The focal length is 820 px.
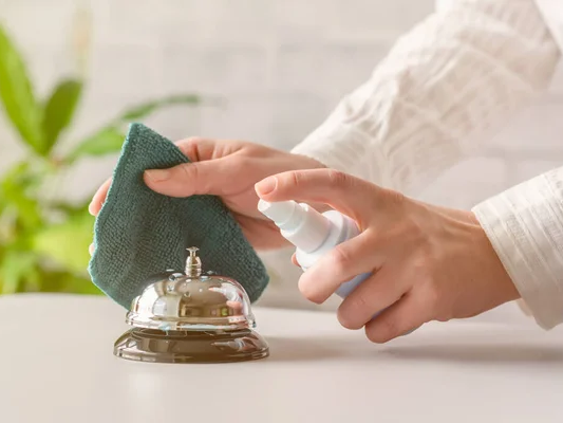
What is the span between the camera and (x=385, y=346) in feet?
2.31

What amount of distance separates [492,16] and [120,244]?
688 millimetres

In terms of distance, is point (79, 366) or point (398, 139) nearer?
point (79, 366)

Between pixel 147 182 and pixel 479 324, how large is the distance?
16.1 inches

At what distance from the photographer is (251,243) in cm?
89

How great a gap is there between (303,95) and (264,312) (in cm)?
78

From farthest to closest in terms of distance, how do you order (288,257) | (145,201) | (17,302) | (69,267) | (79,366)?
1. (69,267)
2. (288,257)
3. (17,302)
4. (145,201)
5. (79,366)

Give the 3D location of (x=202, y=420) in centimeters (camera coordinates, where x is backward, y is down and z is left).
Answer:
(-43, 11, 4)

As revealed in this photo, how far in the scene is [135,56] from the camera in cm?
179

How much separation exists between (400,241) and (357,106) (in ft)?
1.34

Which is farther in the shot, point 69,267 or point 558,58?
point 69,267

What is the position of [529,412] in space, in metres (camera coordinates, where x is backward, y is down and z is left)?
(-0.46, 0.11, -0.14)

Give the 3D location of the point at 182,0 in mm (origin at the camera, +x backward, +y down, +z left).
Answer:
(-1753, -451, 213)

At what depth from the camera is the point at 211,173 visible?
76cm

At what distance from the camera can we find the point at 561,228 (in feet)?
2.26

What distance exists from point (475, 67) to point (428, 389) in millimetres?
682

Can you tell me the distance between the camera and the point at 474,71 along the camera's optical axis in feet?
3.62

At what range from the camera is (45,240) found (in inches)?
62.6

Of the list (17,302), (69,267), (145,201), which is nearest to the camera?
(145,201)

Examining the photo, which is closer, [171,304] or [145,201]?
[171,304]

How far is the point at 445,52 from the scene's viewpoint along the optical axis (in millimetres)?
1094

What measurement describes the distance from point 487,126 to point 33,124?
3.32 feet

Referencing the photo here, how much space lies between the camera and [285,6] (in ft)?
5.49
